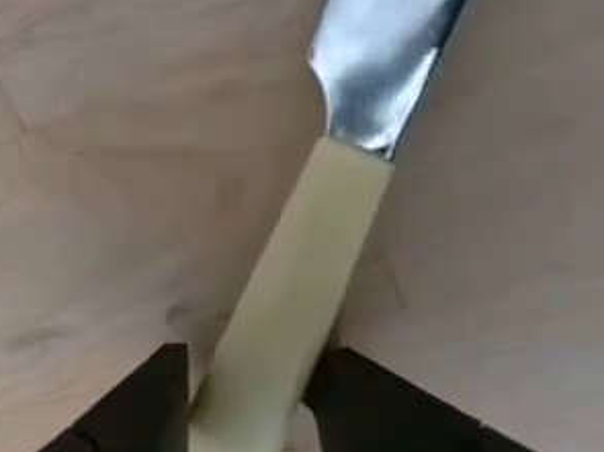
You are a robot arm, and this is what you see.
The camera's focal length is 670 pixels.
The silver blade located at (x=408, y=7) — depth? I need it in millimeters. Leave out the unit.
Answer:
89
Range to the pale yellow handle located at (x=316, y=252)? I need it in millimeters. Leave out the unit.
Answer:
96
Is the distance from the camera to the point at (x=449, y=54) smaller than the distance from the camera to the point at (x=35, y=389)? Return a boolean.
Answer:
True
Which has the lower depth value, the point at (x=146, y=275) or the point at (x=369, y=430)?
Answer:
point at (x=369, y=430)
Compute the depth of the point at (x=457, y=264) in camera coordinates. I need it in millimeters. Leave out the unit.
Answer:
107
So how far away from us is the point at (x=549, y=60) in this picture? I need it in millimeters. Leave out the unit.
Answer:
94
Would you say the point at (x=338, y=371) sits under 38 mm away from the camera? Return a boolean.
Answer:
False
